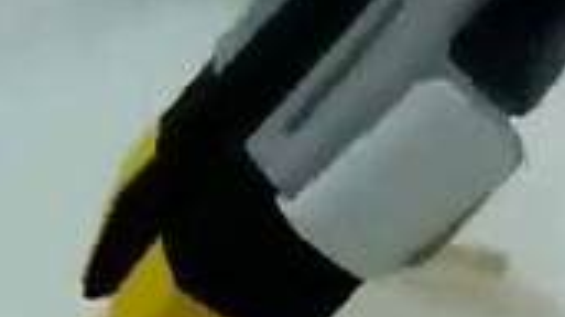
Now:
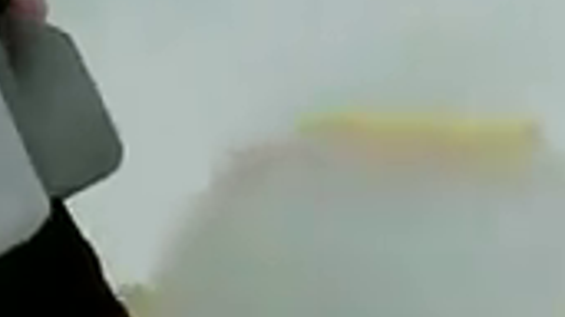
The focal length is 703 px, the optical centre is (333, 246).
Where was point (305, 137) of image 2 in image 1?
hidden
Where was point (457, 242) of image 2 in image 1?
out of view
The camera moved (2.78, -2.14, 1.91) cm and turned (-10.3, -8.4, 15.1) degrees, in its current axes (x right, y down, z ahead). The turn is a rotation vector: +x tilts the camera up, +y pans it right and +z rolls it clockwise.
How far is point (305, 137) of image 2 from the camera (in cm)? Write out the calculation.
In image 1: hidden, so can't triangulate
Estimated depth ≈ 29.6 cm
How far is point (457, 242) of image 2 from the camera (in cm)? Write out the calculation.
In image 1: out of view, so can't triangulate
Estimated depth ≈ 23.3 cm
